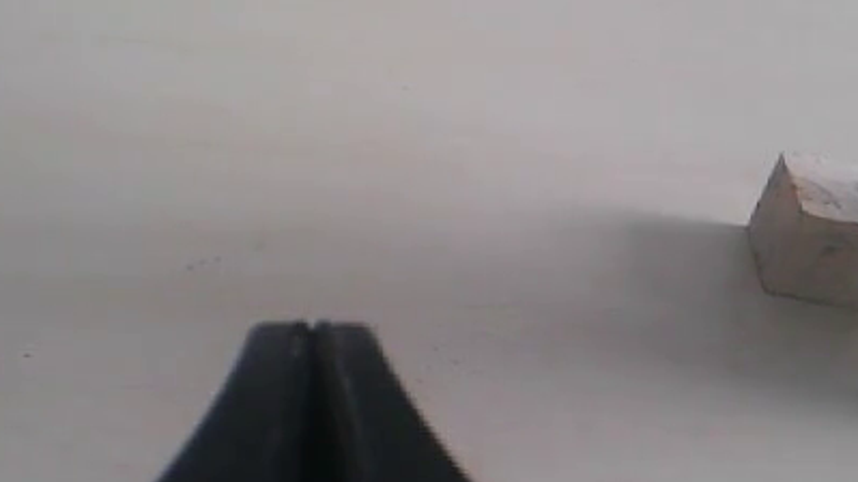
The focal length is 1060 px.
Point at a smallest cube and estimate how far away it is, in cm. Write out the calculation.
Position in the image: (833, 233)
Endpoints: (815, 299), (849, 164)
Size in the image = √((849 - 815)² + (299 - 164)²) = 139 px
Physical size ≈ 5.3 cm
Distance from the camera = focal length · physical size / size in the image = 1060 · 5.3 / 139 = 40.4 cm
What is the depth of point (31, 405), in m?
0.326
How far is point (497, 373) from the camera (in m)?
0.354
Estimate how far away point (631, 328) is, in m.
0.377
